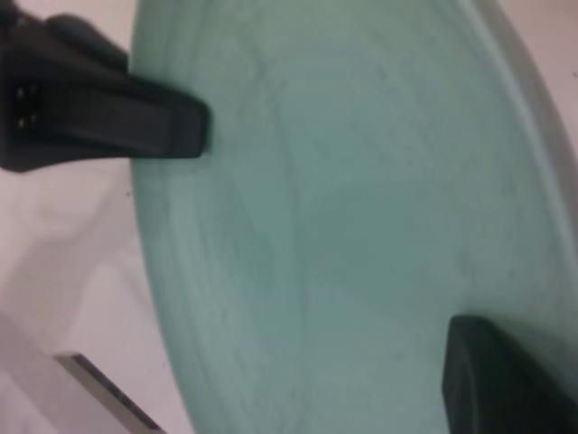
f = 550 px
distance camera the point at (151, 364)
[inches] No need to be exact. 16in
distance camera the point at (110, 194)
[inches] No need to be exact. 20in
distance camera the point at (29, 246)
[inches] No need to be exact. 22in
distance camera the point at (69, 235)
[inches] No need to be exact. 21in
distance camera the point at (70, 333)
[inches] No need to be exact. 19in
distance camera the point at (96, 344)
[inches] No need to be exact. 18in
